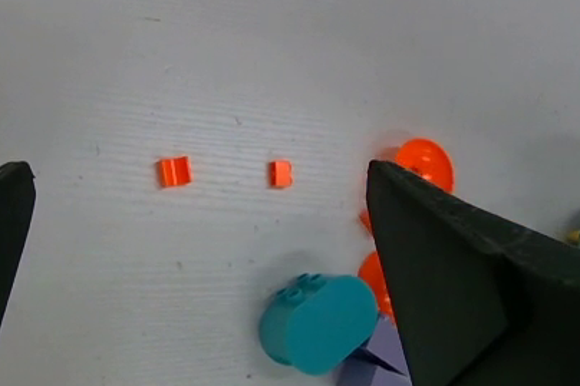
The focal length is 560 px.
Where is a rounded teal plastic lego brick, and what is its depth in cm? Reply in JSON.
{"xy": [320, 316], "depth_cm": 30.2}
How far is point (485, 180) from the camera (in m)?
0.41
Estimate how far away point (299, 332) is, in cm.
29.7
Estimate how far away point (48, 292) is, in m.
0.29
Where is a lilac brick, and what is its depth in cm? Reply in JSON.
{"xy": [368, 385], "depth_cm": 30.6}
